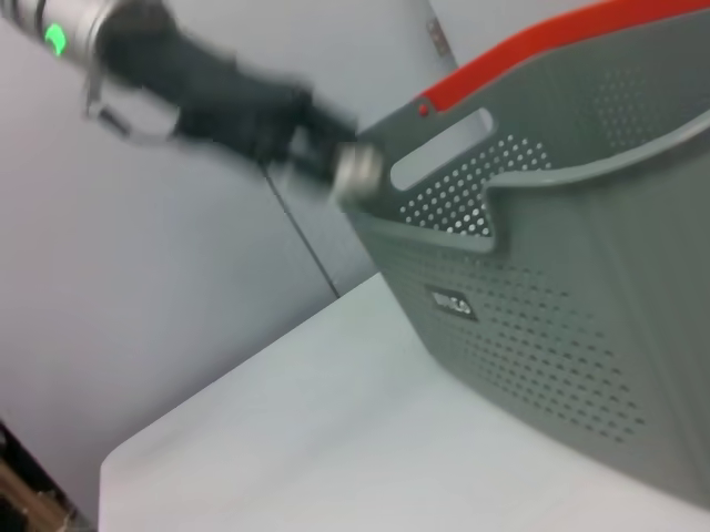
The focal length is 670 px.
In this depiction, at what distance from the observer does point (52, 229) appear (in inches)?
28.35

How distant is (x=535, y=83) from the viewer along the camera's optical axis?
0.590 meters

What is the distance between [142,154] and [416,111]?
1.087 feet

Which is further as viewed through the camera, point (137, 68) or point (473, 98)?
point (473, 98)

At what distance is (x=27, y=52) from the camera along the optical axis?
0.683 m

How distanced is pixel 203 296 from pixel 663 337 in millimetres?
602

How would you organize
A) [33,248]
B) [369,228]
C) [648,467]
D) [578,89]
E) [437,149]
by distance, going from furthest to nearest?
[437,149] → [33,248] → [578,89] → [369,228] → [648,467]

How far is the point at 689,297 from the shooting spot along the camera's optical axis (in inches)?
9.93

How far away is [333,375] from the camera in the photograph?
2.098 feet

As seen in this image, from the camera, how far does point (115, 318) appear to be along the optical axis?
758mm

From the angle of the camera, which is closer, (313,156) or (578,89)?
(313,156)

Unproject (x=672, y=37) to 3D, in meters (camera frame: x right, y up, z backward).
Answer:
(0.219, 0.164, -0.477)

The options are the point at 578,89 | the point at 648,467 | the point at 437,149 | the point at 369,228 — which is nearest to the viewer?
the point at 648,467

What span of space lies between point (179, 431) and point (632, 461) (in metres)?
0.493

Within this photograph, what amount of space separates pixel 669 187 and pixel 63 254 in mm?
653

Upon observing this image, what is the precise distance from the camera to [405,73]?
823mm

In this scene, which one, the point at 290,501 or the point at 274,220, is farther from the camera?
the point at 274,220

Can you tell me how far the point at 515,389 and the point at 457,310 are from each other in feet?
0.191

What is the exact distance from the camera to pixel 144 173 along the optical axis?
0.741m

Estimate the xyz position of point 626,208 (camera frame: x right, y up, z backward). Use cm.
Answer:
(9.4, 2.2, -24.1)

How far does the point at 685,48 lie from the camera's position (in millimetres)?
475

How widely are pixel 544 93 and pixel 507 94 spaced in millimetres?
32

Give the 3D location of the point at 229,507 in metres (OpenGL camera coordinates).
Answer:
(-0.105, -0.187, -0.535)
